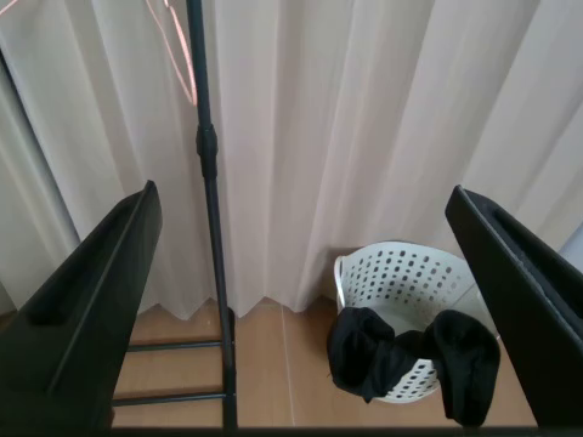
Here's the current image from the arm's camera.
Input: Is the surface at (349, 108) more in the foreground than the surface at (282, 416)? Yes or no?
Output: yes
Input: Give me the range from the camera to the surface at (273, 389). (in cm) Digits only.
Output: 114.7
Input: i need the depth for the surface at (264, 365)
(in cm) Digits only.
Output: 119.4
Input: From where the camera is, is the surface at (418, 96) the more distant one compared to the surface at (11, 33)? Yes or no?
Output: yes
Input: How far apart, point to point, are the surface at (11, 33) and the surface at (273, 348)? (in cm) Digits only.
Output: 101.9
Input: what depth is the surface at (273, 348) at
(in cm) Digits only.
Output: 123.8
